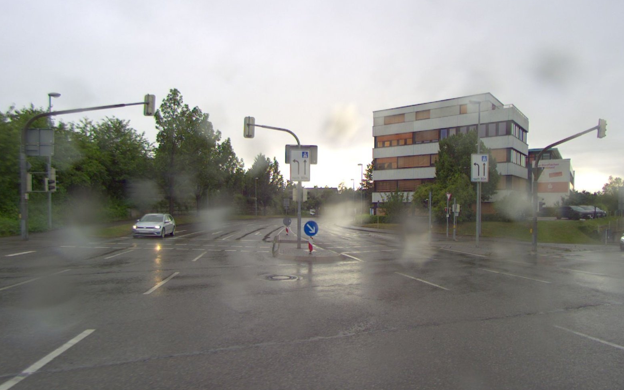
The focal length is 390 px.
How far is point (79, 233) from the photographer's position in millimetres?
21573

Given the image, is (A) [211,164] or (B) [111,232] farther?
(A) [211,164]

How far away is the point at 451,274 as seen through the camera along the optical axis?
11.2 metres

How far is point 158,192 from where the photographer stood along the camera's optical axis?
46043 mm

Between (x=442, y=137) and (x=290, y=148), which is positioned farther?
(x=442, y=137)

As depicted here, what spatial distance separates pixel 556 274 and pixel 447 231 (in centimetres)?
3002

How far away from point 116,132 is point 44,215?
15107mm

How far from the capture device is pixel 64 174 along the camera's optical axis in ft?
98.7

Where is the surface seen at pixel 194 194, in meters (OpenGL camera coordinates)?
(-17.68, 0.12, -58.60)

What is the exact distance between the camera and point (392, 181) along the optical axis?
190ft

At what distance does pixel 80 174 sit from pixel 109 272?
26796mm

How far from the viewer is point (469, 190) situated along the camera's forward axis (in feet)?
137

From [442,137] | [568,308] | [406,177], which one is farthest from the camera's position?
[406,177]

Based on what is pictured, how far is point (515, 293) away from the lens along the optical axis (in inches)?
328

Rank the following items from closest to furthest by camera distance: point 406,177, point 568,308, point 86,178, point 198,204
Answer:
point 568,308, point 86,178, point 406,177, point 198,204

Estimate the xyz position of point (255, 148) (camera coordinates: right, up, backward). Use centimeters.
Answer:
(-276, 217, -1908)

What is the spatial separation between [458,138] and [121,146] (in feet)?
116

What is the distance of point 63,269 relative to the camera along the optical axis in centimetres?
1005

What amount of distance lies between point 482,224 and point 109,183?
37.9 m

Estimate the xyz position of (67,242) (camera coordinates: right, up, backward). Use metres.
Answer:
(-10.62, -1.97, -16.78)

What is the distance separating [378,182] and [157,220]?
40.9 metres

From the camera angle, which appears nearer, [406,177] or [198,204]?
[406,177]

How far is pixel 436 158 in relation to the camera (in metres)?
46.9
